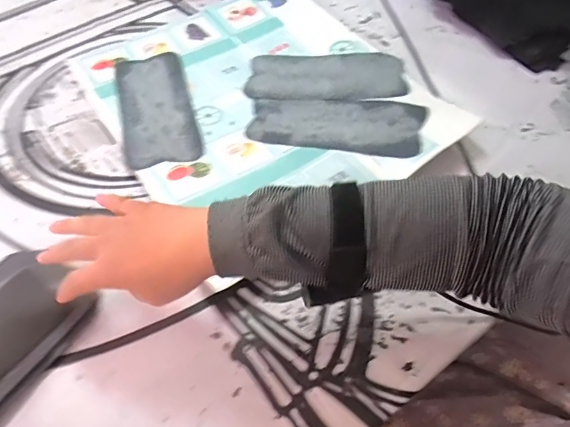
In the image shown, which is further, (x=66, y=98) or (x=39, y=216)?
(x=66, y=98)

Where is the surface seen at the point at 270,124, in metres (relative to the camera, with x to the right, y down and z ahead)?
(-0.020, -0.121, 0.568)

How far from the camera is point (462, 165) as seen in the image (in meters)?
0.54

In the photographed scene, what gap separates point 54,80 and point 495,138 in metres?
0.64

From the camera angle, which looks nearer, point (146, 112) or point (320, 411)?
point (320, 411)

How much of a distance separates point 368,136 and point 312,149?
78 mm

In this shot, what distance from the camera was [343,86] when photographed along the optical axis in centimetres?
60.7

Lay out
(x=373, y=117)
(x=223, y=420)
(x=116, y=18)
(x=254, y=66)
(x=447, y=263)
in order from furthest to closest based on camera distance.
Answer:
(x=116, y=18)
(x=254, y=66)
(x=373, y=117)
(x=223, y=420)
(x=447, y=263)

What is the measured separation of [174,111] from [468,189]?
1.387 ft

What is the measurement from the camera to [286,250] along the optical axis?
11.92 inches

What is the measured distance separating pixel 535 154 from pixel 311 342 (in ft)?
1.28

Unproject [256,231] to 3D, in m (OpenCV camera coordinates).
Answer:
(-0.021, 0.013, 0.305)

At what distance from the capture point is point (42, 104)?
60.3cm

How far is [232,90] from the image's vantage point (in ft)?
2.02

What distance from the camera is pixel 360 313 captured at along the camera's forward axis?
411mm

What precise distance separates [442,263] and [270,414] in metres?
0.20

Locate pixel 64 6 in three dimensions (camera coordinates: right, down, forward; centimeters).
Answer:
(-37.7, -35.6, 72.8)

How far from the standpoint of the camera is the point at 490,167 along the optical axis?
1.738 feet

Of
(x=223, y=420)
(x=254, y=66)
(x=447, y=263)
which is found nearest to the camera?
(x=447, y=263)

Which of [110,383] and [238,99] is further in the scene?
[238,99]

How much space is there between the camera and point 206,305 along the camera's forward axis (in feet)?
1.40

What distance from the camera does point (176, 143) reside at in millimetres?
544

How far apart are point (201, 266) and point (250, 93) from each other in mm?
348
